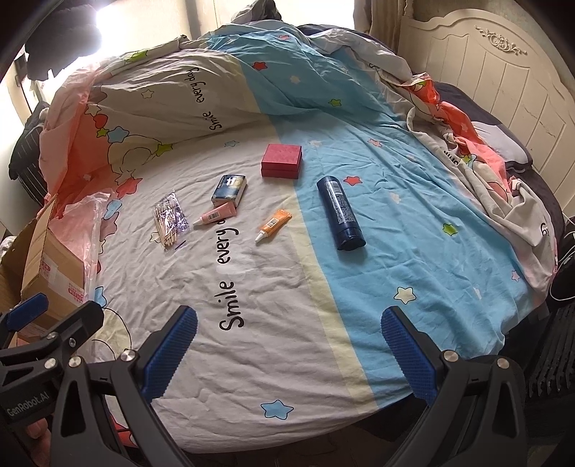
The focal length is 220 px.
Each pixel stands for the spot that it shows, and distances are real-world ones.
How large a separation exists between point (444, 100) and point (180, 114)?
33.69 inches

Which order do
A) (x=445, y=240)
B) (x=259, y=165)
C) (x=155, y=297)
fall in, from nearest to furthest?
(x=155, y=297), (x=445, y=240), (x=259, y=165)

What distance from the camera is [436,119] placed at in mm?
474

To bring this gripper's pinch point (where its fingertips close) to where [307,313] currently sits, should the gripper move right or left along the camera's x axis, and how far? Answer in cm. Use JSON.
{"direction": "right", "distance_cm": 2.4}

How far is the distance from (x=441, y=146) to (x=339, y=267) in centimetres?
43.2

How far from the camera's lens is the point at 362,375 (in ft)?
0.728

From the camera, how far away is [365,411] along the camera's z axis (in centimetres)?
20.0

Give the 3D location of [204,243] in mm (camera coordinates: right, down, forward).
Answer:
(-132, -3, 332)

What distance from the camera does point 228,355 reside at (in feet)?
0.800

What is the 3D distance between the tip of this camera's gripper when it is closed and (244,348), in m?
0.160

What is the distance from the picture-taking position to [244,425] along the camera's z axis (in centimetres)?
19.5

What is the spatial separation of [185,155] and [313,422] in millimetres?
583

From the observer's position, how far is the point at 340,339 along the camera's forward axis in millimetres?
249

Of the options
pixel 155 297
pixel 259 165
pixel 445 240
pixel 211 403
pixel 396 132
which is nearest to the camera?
pixel 211 403

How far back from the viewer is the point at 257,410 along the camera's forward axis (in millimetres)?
206

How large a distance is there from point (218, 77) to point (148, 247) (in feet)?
1.397

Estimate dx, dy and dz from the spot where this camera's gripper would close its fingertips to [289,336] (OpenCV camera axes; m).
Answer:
(0.001, 0.075, 0.126)

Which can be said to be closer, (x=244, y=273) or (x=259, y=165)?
(x=244, y=273)

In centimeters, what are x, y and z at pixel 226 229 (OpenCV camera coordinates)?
(-9.8, -2.6, 34.2)

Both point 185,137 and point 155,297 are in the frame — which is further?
point 185,137

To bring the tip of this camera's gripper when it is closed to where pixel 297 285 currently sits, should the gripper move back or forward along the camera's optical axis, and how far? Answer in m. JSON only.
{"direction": "forward", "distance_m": 0.161}

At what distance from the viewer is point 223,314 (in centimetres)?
27.3

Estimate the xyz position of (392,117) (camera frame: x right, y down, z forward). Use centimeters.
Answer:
(29.2, -35.8, 48.8)

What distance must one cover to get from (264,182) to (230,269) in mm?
182

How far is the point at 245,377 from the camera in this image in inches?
9.04

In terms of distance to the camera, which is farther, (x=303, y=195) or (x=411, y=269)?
(x=303, y=195)

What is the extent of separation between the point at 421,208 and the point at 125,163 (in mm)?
756
